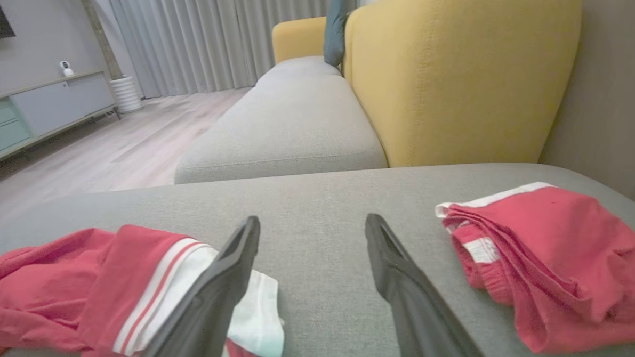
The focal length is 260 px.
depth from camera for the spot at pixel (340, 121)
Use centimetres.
77.8 cm.
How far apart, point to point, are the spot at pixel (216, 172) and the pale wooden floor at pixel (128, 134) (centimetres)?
215.5 cm.
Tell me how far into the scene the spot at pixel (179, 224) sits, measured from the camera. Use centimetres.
35.4 cm.
